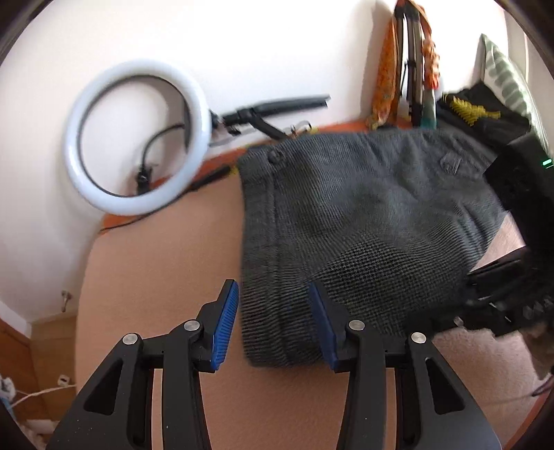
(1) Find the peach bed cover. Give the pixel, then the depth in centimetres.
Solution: (155, 277), 21 centimeters
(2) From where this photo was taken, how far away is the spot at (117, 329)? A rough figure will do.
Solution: Somewhere near 17 centimeters.
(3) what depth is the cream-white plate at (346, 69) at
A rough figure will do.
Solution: No cream-white plate in view, so I can't say.
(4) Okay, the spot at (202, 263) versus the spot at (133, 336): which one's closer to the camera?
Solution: Pretty sure it's the spot at (133, 336).
